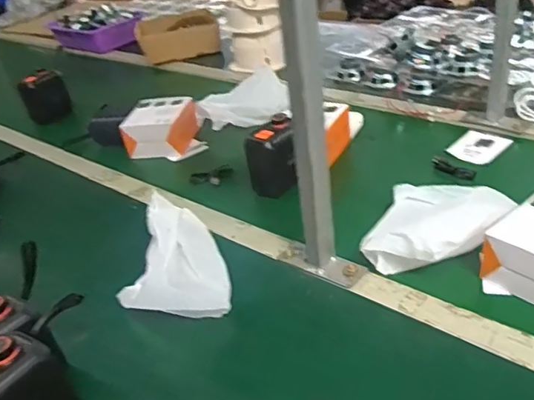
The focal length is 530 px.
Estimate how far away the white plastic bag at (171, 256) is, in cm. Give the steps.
Opposite edges: (158, 192), (158, 312)
True size ~ 13.7 cm
Size in pixels = 312 - 192 = 120 px
Distance from the camera = focal length * true size / size in pixels = 530 * 13.7 / 120 = 60.5 cm
